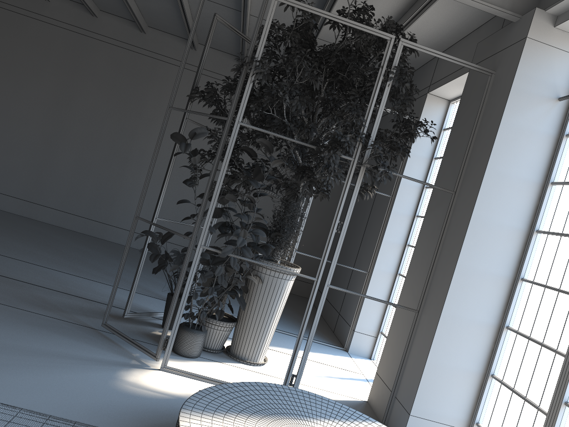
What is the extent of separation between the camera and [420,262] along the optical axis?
4838 millimetres

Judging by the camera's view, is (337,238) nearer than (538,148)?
No

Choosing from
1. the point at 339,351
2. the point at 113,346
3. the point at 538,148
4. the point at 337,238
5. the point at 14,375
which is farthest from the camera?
the point at 337,238

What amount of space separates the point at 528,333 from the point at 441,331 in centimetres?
66

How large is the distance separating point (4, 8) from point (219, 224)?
24.5 feet

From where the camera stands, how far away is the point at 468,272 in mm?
4129

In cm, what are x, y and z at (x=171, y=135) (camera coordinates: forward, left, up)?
(428, 98, 67)

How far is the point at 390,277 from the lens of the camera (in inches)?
271

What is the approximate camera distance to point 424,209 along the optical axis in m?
6.66

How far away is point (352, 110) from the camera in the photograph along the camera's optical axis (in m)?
4.73

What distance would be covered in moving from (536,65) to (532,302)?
195cm

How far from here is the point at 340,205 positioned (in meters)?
4.38

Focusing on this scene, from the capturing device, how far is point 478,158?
4.30 meters

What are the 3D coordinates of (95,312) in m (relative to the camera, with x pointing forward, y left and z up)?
(5.30, 2.03, -1.06)

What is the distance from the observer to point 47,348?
13.2ft

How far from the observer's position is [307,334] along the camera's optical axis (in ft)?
23.6

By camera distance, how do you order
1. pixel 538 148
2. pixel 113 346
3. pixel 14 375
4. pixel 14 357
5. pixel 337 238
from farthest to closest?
pixel 337 238, pixel 113 346, pixel 538 148, pixel 14 357, pixel 14 375

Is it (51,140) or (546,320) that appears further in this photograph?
(51,140)

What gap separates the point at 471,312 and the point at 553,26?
97.8 inches

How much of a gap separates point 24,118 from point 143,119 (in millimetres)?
2264

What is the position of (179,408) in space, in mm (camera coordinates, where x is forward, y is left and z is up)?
(3689, 784, -1458)

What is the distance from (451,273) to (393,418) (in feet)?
4.66

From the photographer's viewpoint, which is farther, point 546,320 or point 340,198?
point 340,198
